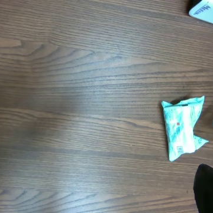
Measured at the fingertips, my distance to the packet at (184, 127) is 34.6cm.
